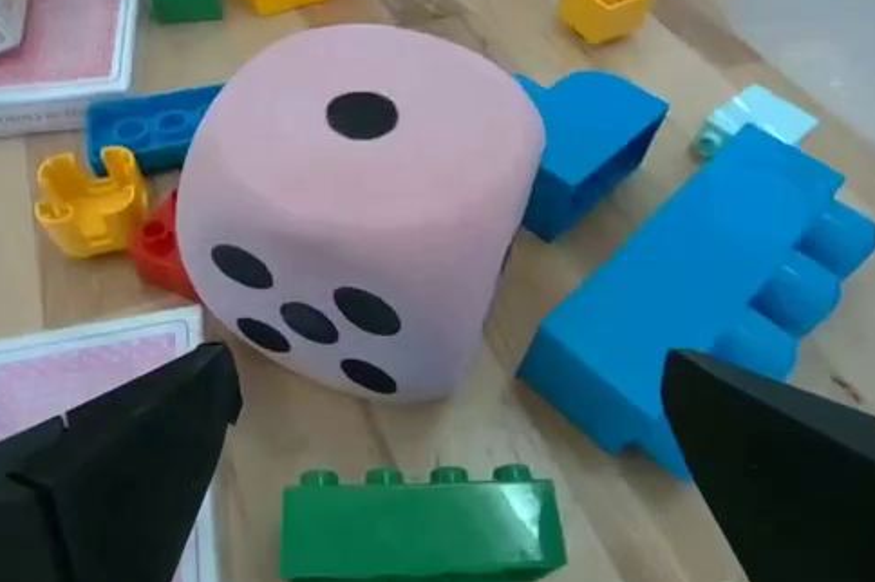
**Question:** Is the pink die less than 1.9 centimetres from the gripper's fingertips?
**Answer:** No

